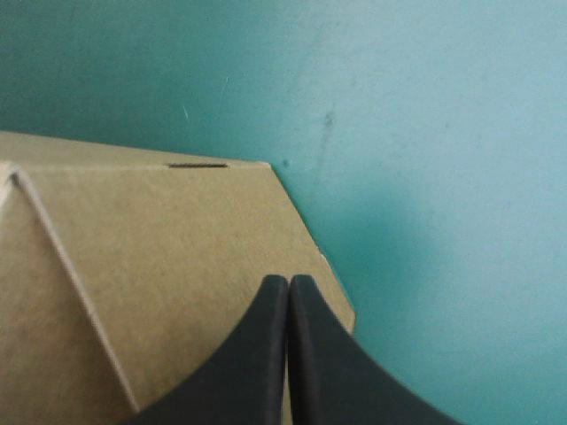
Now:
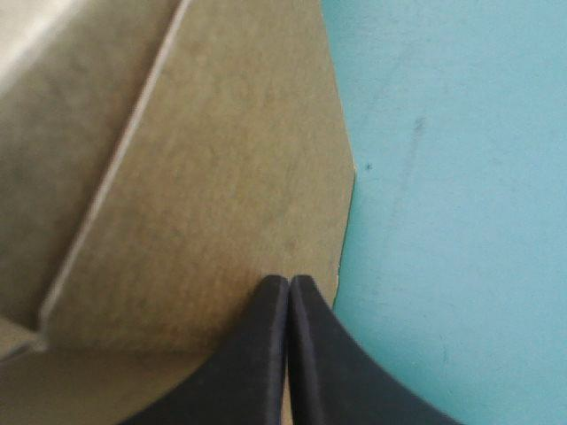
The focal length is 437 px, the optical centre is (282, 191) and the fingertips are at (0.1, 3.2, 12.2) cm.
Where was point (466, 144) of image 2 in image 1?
[370, 139]
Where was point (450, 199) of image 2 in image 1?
[357, 192]
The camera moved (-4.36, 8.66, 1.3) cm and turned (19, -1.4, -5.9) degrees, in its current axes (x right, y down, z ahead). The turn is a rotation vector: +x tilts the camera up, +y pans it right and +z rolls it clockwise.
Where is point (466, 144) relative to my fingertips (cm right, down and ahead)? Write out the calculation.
In image 1: (370, 139)
Lens distortion: small
Without the rotation = (370, 139) rotated by (-19, 1.4, 5.9) degrees = (380, 296)
Disparity in y = 296 - 144 = 152 px
Pixels from centre = 296 - 191 = 105 px
Depth = (focal length · move down - pixels from centre · move ahead) / disparity = (437 · 8.66 - 105 · 1.3) / 152 = (3784.42 - 136.5) / 152 = 3647.92 / 152 = 24.0 cm
Right of the camera = (x - centre x) · depth / focal length = (466 - 282) · 24.0 / 437 = 10.1 cm
Down from the camera = (y - centre y) · depth / focal length = (144 - 191) · 24.0 / 437 = -2.6 cm
Offset = (right, down, depth) - fingertips = (10.1, -2.6, 24.0) - (0.1, 3.2, 12.2) = (10.0, -5.8, 11.8) cm
Between the fingers? no
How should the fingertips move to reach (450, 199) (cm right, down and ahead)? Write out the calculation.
In image 1: (357, 192)
Lens distortion: small
Without the rotation = (357, 192) rotated by (-19, 1.4, 5.9) degrees = (365, 352)
Disparity in y = 352 - 199 = 153 px
Pixels from centre = 352 - 191 = 161 px
Depth = (focal length · move down - pixels from centre · move ahead) / disparity = (437 · 8.66 - 161 · 1.3) / 153 = (3784.42 - 209.3) / 153 = 3575.12 / 153 = 23.4 cm
Right of the camera = (x - centre x) · depth / focal length = (450 - 282) · 23.4 / 437 = 9.0 cm
Down from the camera = (y - centre y) · depth / focal length = (199 - 191) · 23.4 / 437 = 0.4 cm
Offset = (right, down, depth) - fingertips = (9.0, 0.4, 23.4) - (0.1, 3.2, 12.2) = (8.9, -2.8, 11.2) cm
Between the fingers? no
